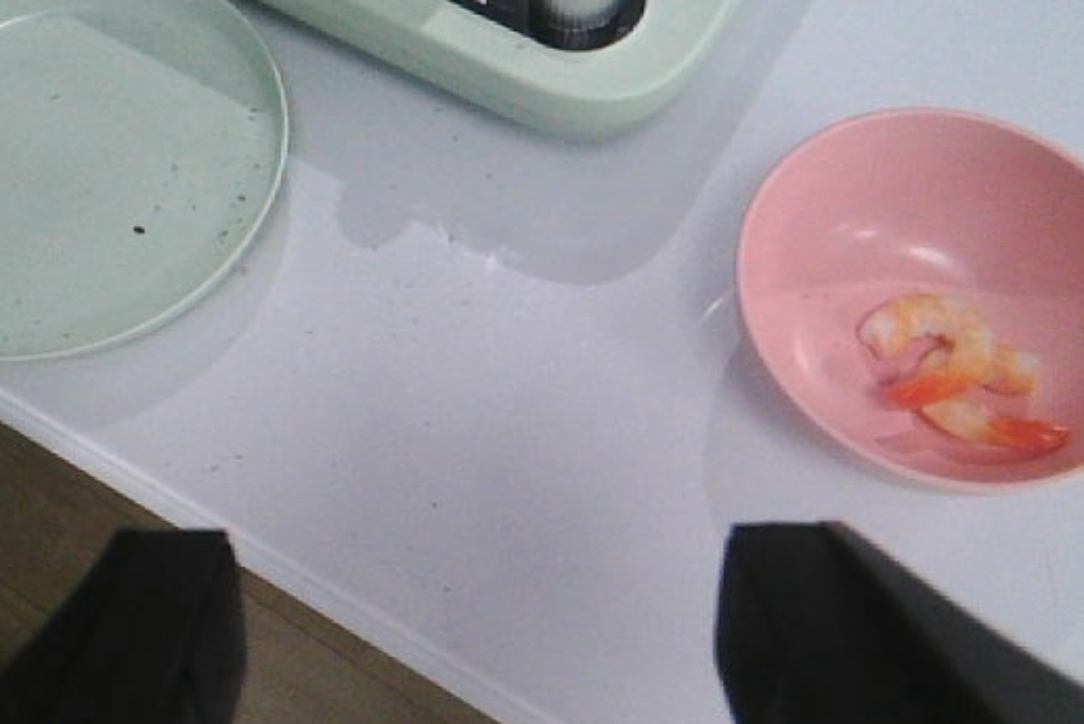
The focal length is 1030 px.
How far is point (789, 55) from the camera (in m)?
0.440
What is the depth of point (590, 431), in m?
0.375
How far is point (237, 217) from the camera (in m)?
0.407
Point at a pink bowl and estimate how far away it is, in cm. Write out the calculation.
Location: (894, 202)
Opposite edges: (936, 110), (936, 481)
Size in the image = 481 - 110 = 371 px
Actual size: about 12.6 cm
Depth = focal length * actual size / size in the image = 1030 * 12.6 / 371 = 35.0 cm
